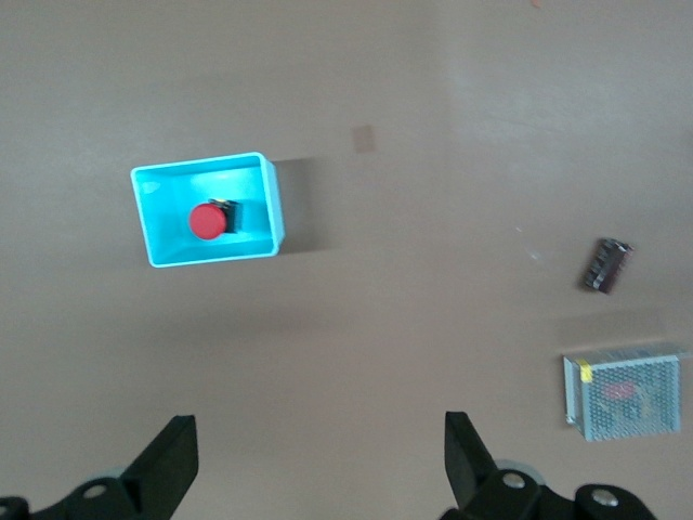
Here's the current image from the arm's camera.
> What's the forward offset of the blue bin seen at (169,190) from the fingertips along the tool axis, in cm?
35.0 cm
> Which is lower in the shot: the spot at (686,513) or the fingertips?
the spot at (686,513)
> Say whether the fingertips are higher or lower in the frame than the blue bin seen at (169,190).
lower
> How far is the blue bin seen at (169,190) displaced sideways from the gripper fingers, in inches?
8.2 in to the left
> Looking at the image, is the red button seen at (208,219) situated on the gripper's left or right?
left
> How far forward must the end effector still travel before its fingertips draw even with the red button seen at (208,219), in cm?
28.0 cm
